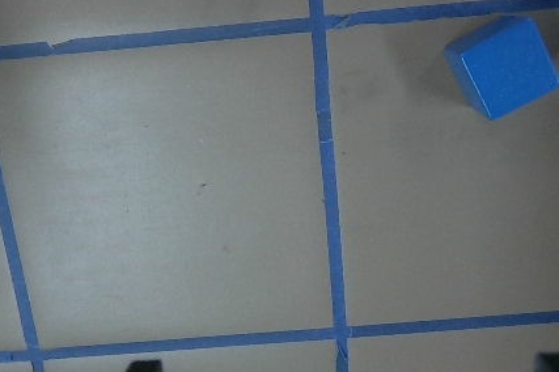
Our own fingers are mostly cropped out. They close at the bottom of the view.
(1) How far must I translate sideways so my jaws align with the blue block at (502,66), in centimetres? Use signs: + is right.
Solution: 11.2
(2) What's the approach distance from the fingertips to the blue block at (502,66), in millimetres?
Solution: 228
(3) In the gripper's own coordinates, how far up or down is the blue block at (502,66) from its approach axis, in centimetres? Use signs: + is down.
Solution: -8.5
